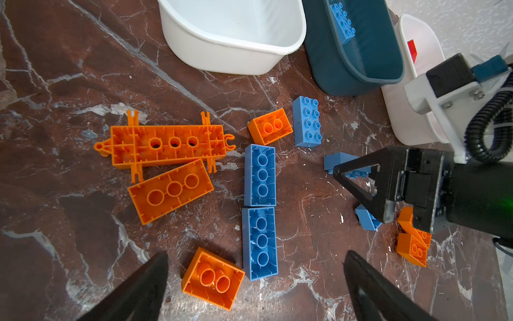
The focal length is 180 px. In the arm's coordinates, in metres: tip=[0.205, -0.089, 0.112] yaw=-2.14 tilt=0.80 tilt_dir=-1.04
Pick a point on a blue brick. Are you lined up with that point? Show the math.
Blue brick: pixel (259, 222)
Going straight down, the gripper lands at: (209, 234)
Error right in the picture ≈ 0.050 m
Error up in the picture ≈ 0.011 m
Picture right, in the arm's axes = (cos(yaw), sin(yaw)) = (cos(-2.14), sin(-2.14)) = (-0.539, -0.842)
Picture up, in the arm's axes = (-sin(yaw), cos(yaw)) = (0.842, -0.539)
Move = error right · picture right + error up · picture up = 0.050 · (-0.539, -0.842) + 0.011 · (0.842, -0.539) = (-0.018, -0.048) m
Target = tip + move = (0.205, -0.089) + (-0.018, -0.048) = (0.187, -0.137) m
Length of the move = √((-0.018)² + (-0.048)²) = 0.051 m
Lined up (within 0.02 m)? 0.051 ≥ 0.02, so no
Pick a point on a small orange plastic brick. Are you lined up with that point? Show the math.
Small orange plastic brick: pixel (212, 278)
Going straight down, the gripper lands at: (209, 234)
Error right in the picture ≈ 0.000 m
Error up in the picture ≈ -0.031 m
Picture right, in the arm's axes = (cos(yaw), sin(yaw)) = (cos(-2.14), sin(-2.14)) = (-0.539, -0.842)
Picture up, in the arm's axes = (-sin(yaw), cos(yaw)) = (0.842, -0.539)
Move = error right · picture right + error up · picture up = 0.000 · (-0.539, -0.842) + (-0.031) · (0.842, -0.539) = (-0.026, 0.017) m
Target = tip + move = (0.205, -0.089) + (-0.026, 0.017) = (0.179, -0.072) m
Length of the move = √((-0.026)² + 0.017²) = 0.031 m
Lined up (within 0.02 m)? 0.031 ≥ 0.02, so no
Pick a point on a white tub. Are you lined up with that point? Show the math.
White tub: pixel (246, 25)
Going straight down, the gripper lands at: (209, 234)
Error right in the picture ≈ 0.036 m
Error up in the picture ≈ 0.261 m
Picture right, in the arm's axes = (cos(yaw), sin(yaw)) = (cos(-2.14), sin(-2.14)) = (-0.539, -0.842)
Picture up, in the arm's axes = (-sin(yaw), cos(yaw)) = (0.842, -0.539)
Move = error right · picture right + error up · picture up = 0.036 · (-0.539, -0.842) + 0.261 · (0.842, -0.539) = (0.200, -0.171) m
Target = tip + move = (0.205, -0.089) + (0.200, -0.171) = (0.405, -0.260) m
Length of the move = √(0.200² + (-0.171)²) = 0.263 m
Lined up (within 0.02 m)? 0.263 ≥ 0.02, so no
